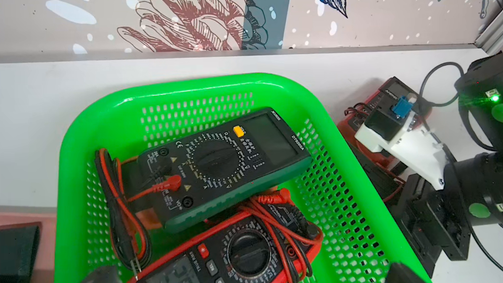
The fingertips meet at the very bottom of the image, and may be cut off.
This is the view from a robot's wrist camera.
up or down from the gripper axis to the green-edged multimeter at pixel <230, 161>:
down
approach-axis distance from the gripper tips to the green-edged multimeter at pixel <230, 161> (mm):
172
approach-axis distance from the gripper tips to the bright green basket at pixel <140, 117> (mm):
210
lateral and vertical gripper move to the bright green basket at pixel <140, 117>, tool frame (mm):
120 left; 51 down
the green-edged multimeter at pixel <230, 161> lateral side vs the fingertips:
left
